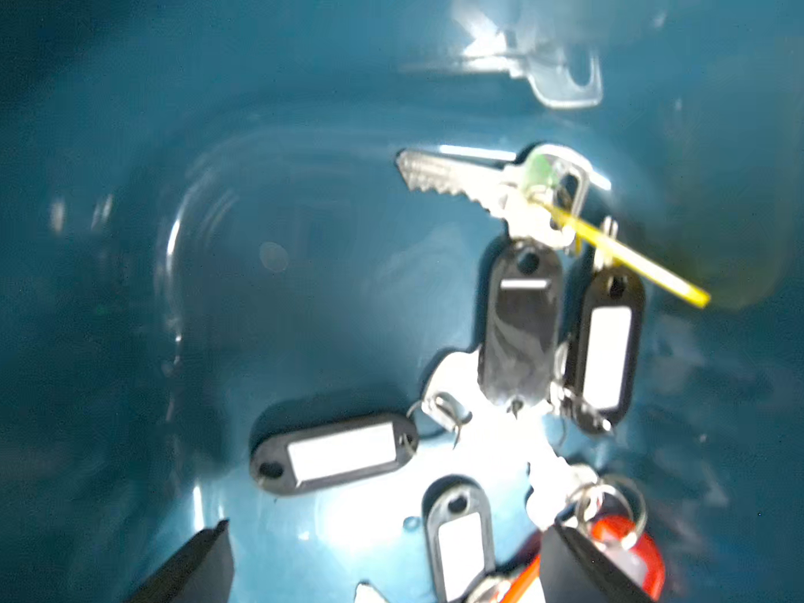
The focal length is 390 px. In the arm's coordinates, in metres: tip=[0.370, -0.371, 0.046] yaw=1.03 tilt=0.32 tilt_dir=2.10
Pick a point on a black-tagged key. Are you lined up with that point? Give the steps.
Black-tagged key: at (351, 450)
Going straight down, the gripper lands at: (364, 491)
Gap right in the image: about -0.003 m
Gap up in the image: about 0.015 m
Image right, in the arm's axes = (cos(yaw), sin(yaw)) = (cos(1.03), sin(1.03)) = (0.515, 0.857)
Image up, in the arm's axes = (-sin(yaw), cos(yaw)) = (-0.857, 0.515)
Move = gap right * image right + gap up * image up = -0.003 * (0.515, 0.857) + 0.015 * (-0.857, 0.515) = (-0.014, 0.005) m
New position = tip + move = (0.370, -0.371) + (-0.014, 0.005) = (0.356, -0.366) m
Length of the move = sqrt((-0.014)^2 + 0.005^2) = 0.015 m
Lined up (within 0.02 m)? 0.015 < 0.02, so yes
